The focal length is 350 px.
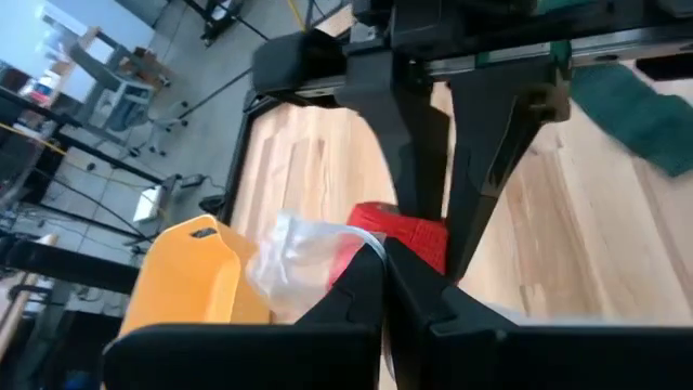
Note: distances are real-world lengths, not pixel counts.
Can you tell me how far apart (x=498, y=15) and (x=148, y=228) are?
3.16 metres

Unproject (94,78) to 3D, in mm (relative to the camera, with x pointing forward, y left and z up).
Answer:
(3312, 2431, 1145)

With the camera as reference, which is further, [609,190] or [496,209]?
[496,209]

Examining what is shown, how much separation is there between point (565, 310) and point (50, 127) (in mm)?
2850

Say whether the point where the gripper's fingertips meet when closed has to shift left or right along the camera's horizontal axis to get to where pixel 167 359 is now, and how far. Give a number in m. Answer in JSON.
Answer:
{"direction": "left", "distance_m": 0.028}

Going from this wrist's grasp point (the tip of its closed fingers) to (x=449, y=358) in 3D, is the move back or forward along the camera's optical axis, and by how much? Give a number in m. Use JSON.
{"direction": "back", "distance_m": 0.056}

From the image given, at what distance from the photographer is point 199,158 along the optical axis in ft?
10.03

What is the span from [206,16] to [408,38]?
4.75m

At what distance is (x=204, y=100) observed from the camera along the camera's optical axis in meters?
3.61

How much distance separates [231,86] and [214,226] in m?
3.21

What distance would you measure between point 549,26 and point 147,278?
569 millimetres

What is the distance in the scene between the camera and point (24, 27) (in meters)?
3.61

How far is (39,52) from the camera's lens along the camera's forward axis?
3.66 metres

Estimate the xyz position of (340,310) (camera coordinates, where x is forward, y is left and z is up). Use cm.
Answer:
(6.3, 0.2, -2.0)

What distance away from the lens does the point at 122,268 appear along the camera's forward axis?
1.75m

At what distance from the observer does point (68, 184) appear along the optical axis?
8.383ft

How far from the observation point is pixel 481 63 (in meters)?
0.12

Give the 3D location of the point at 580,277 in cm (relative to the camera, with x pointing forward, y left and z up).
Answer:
(28.2, -18.8, -6.4)

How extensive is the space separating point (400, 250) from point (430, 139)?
68 mm

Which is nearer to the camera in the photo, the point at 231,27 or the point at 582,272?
the point at 582,272

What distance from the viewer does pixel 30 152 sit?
2118 mm

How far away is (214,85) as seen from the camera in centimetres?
360.0

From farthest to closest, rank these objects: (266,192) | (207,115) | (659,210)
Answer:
(207,115)
(266,192)
(659,210)

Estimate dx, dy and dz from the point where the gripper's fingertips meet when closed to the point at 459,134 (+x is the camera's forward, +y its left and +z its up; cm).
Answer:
(1.2, -2.8, 4.1)

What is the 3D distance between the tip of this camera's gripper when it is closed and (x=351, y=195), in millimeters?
375

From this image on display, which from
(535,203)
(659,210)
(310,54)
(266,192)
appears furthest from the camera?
(266,192)

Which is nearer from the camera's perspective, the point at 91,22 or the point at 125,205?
the point at 125,205
